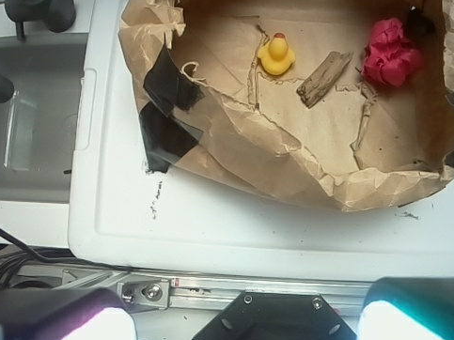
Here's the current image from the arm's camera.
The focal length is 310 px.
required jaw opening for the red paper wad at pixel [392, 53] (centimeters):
5
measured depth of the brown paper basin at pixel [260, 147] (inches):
7
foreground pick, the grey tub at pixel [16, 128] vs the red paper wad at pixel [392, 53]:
red paper wad
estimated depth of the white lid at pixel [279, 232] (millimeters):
286
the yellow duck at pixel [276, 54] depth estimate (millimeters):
279
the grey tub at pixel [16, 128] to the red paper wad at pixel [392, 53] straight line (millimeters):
408
